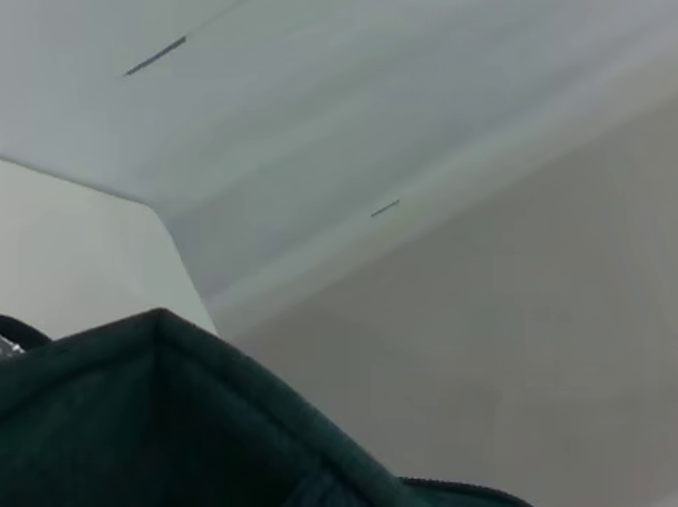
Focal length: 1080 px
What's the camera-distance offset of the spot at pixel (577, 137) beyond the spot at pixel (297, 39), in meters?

Depth difference is 0.70 m.

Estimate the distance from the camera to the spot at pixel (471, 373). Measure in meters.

I'd say 1.49 m.

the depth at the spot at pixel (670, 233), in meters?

Somewhere near 1.45 m.

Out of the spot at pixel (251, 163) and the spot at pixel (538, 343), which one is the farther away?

The spot at pixel (538, 343) is farther.

